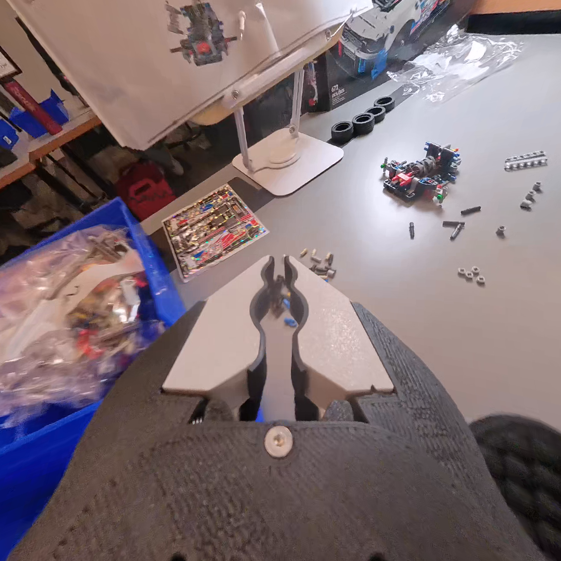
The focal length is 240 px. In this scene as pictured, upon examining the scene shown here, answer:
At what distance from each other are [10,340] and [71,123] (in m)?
1.471

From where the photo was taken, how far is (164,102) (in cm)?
30.6

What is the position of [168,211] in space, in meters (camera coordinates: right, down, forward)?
(-0.245, -0.152, 0.515)

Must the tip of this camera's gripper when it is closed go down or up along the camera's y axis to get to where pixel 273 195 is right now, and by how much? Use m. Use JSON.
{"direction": "up", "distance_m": 0.148}

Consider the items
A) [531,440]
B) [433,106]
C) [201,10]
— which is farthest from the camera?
[433,106]

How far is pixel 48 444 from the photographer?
0.205 m

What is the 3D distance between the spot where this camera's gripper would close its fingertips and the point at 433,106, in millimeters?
553

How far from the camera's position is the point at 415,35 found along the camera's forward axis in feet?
1.736

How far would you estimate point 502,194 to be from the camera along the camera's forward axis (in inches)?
12.58

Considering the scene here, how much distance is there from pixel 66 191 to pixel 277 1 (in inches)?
70.51

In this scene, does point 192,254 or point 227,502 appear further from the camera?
point 192,254

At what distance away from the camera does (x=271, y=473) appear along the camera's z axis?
0.150 ft

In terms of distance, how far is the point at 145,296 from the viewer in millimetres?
280

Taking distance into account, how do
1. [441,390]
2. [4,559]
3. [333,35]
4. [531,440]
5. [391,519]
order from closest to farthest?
[391,519] → [441,390] → [531,440] → [4,559] → [333,35]

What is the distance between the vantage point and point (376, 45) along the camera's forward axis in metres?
0.512

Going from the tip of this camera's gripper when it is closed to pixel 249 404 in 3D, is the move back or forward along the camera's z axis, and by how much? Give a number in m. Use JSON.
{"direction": "forward", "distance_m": 0.084}

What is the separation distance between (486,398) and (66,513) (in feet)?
0.935

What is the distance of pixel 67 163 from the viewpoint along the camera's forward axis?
2933 millimetres

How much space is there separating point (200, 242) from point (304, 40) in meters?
0.348

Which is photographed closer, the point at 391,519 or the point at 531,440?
the point at 391,519

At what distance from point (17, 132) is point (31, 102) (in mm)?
794

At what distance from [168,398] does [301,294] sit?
6.0 cm

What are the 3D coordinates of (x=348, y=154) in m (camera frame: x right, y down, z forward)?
(0.132, -0.246, 0.459)

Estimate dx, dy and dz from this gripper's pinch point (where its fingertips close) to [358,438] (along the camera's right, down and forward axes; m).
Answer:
(0.017, 0.049, -0.102)

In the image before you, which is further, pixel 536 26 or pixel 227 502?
pixel 536 26

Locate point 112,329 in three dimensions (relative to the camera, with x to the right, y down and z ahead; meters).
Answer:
(-0.183, 0.054, 0.256)

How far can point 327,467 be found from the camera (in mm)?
46
